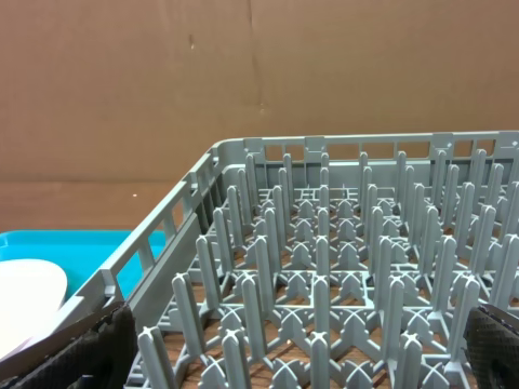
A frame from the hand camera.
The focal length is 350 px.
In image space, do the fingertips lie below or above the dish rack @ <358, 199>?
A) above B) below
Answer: B
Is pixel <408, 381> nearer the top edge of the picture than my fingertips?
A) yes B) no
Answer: B
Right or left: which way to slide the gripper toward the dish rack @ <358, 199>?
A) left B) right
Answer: B
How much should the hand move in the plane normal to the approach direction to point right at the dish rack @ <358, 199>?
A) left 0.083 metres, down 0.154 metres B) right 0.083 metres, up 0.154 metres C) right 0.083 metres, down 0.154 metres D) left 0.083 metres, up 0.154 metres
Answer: C
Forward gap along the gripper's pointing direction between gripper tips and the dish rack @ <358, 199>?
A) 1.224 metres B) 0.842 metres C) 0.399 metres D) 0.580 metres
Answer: C
